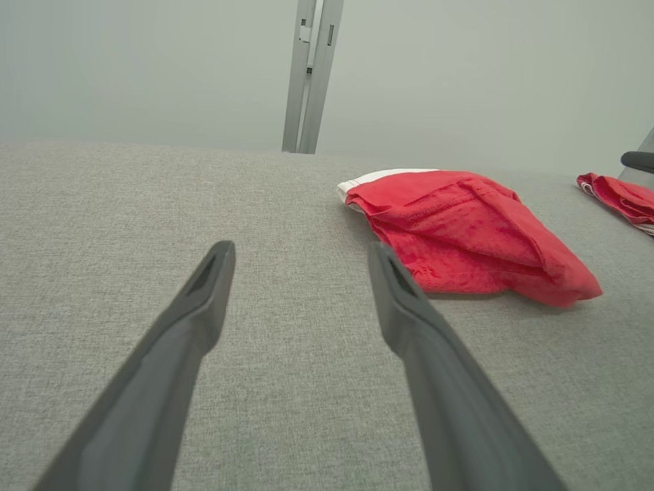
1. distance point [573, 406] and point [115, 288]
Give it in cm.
Just about 30 cm.
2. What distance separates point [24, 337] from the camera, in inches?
7 in, roughly.
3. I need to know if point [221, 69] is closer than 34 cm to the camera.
No.
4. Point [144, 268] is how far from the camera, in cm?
Looks like 22 cm.
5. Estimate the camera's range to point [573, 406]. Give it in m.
I'd estimate 0.22 m.
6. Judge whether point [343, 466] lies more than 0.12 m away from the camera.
Yes.
